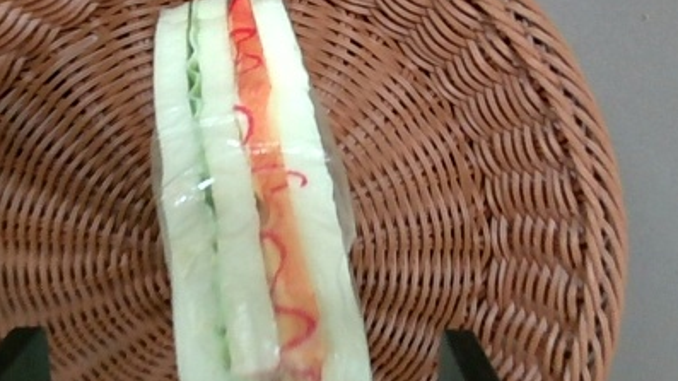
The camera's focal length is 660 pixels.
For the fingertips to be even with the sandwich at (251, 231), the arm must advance 20 mm.
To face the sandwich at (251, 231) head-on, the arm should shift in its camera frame up.
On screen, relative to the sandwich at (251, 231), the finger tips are lower.
